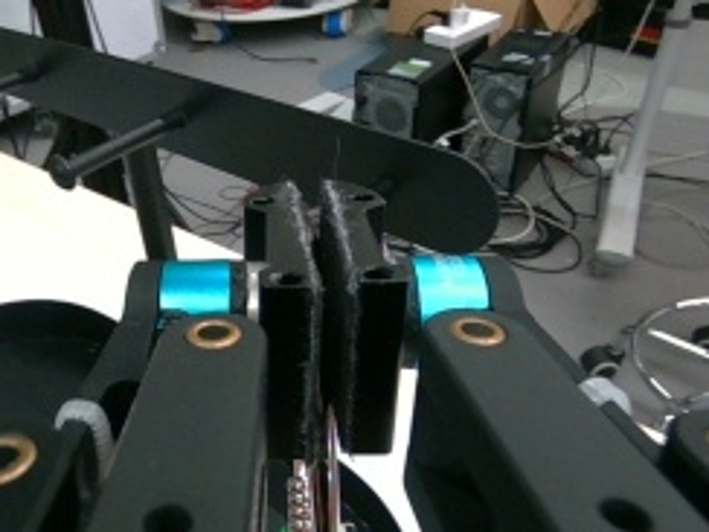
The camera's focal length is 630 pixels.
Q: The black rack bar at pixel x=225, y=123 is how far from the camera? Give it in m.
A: 0.168 m
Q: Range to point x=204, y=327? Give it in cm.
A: 7.6 cm
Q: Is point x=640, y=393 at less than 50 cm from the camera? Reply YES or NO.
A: NO
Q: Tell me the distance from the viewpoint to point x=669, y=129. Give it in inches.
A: 81.3 in
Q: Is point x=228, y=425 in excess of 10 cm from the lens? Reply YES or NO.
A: NO
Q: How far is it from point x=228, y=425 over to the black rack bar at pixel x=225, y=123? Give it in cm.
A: 12.3 cm
